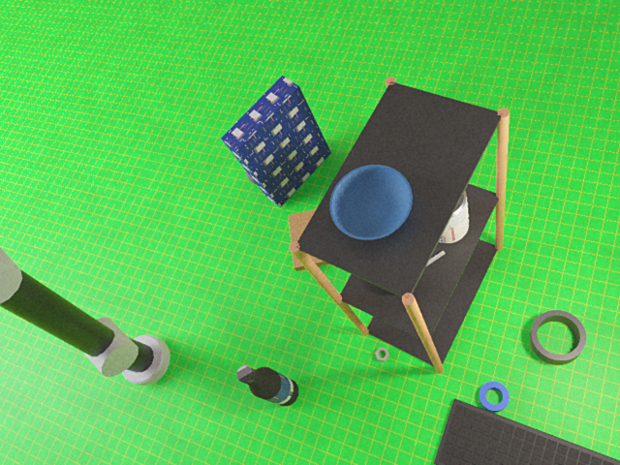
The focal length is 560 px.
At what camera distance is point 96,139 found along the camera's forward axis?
168.7 cm

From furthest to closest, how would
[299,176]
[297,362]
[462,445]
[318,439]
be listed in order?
[299,176] → [297,362] → [318,439] → [462,445]

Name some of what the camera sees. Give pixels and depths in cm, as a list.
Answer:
- bowl (371, 201): 76.1 cm
- box (278, 141): 124.3 cm
- bottle (269, 385): 106.3 cm

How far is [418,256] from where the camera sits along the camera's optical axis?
28.12 inches

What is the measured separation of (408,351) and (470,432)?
0.197 m

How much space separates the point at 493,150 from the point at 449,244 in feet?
1.420

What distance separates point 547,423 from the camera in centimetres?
103.8

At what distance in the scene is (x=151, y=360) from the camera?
1289 millimetres

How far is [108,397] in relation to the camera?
132.8 centimetres

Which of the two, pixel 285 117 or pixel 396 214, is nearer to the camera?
pixel 396 214

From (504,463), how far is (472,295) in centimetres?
32.9

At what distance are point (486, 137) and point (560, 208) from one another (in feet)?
1.770

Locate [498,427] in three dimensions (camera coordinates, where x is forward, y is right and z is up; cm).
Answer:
(104.5, 35.8, -37.0)

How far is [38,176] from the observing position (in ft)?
5.559

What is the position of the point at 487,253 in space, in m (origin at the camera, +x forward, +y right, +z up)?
(1.195, 0.386, -0.045)

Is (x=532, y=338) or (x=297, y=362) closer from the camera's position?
(x=532, y=338)

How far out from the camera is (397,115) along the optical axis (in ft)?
2.657

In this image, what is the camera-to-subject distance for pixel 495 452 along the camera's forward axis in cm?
102.9
